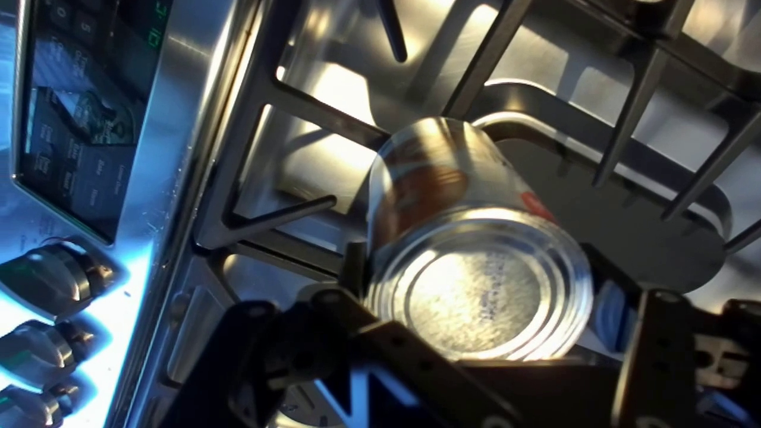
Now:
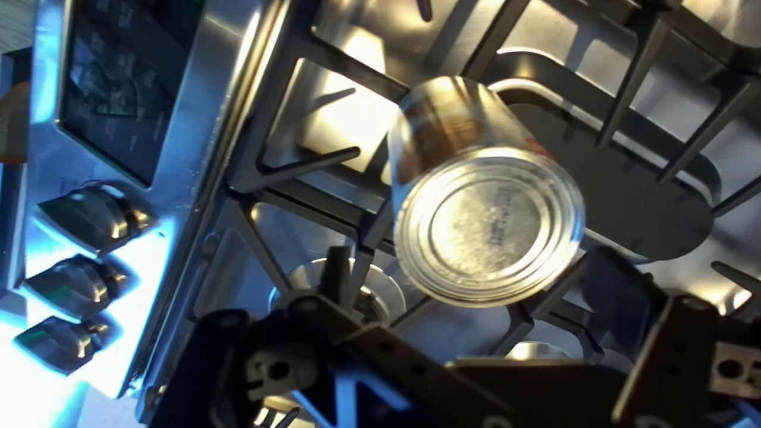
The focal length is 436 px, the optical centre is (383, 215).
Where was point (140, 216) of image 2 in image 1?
[105, 273]
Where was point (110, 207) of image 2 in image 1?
[70, 267]
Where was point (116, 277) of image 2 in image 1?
[84, 336]
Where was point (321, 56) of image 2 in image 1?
[290, 104]
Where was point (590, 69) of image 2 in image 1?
[584, 98]
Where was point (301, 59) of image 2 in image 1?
[267, 106]
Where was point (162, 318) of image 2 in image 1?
[133, 381]
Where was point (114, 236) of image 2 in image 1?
[75, 299]
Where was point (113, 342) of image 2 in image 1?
[85, 404]
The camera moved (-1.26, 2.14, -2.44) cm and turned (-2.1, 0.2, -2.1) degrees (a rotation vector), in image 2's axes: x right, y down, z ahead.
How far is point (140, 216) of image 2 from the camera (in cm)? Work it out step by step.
Match in image 1: (105, 273)
Lens distortion: small
Corrected for the turn = (105, 273) rotated by (2.1, -0.2, 2.1) degrees = (102, 247)
Shift in x = 102 - 140 = -38 px
Pixels from centre = 102 - 383 = -281 px
Depth = (focal length × move right - pixels from centre × move ahead) / shift = (436 × (-1.26) - (-281) × (-2.44)) / (-38) = (-549.36 - 685.64) / (-38) = -1235 / (-38) = 32.5 cm
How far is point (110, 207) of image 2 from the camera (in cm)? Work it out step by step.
Match in image 1: (70, 267)
Lens distortion: small
Corrected for the turn = (70, 267) rotated by (2.1, -0.2, 2.1) degrees = (67, 239)
Shift in x = 67 - 110 = -43 px
Pixels from centre = 67 - 383 = -316 px
Depth = (focal length × move right - pixels from centre × move ahead) / shift = (436 × (-1.26) - (-316) × (-2.44)) / (-43) = (-549.36 - 771.04) / (-43) = -1320.4 / (-43) = 30.7 cm
